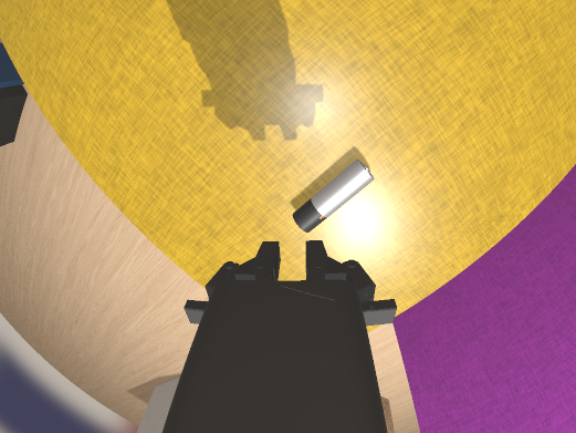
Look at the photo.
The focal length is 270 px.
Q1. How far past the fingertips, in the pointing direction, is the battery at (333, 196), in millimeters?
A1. Roughly 67 mm.

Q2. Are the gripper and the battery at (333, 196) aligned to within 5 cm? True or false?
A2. True

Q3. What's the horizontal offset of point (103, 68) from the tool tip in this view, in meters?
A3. Should be 0.183 m to the left.

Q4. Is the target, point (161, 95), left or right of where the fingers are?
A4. Looks like left.

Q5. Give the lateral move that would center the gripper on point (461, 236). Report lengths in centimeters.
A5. Approximately 16.3 cm to the right.

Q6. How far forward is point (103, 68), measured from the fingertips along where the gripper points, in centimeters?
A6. Approximately 9.4 cm.

